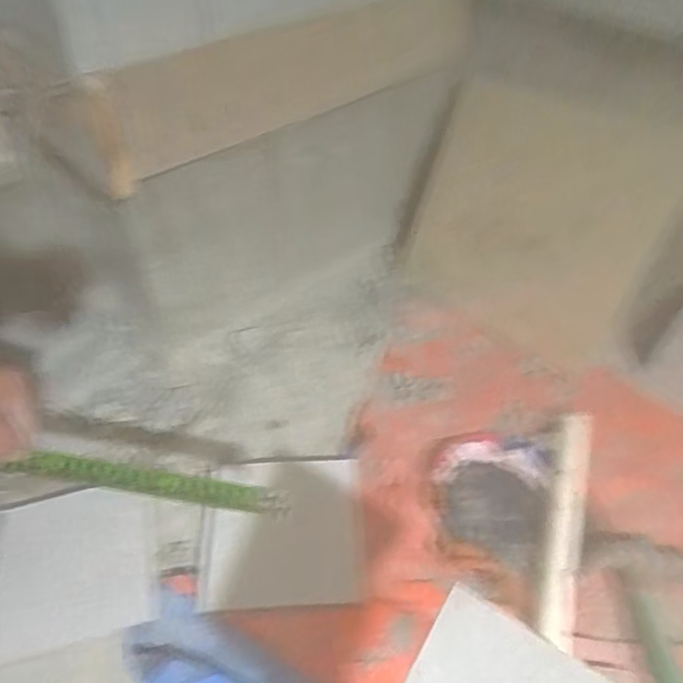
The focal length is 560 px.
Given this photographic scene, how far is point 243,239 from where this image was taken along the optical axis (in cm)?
68.2

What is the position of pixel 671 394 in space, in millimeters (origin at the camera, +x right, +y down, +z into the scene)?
(391, 63, 662)

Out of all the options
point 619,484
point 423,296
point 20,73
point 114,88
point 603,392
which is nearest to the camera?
point 114,88

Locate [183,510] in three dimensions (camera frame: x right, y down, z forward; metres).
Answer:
(-0.160, 0.171, 0.569)

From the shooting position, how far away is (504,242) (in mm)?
716

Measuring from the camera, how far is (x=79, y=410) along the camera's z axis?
0.664 m

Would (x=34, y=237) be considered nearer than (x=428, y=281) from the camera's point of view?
Yes

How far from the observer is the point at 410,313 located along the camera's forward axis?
0.775 meters

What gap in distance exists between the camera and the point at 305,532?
0.565 m

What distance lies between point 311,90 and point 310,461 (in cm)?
39.1

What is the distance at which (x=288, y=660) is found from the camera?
19.31 inches

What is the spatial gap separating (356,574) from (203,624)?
14.5 cm

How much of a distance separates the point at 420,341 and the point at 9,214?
52.0 cm

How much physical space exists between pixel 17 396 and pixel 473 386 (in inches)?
19.28

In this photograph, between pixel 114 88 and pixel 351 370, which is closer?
pixel 114 88

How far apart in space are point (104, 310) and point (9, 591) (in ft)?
1.092

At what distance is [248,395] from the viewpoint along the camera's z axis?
69.7 cm

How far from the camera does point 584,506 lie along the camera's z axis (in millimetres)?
571

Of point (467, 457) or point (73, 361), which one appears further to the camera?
point (73, 361)

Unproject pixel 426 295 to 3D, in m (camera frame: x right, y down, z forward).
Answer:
(0.119, -0.065, 0.779)

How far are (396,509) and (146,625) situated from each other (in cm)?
25.6

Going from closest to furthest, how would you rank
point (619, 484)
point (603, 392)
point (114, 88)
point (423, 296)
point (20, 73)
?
point (114, 88) < point (20, 73) < point (619, 484) < point (603, 392) < point (423, 296)

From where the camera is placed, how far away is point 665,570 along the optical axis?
52.2 cm
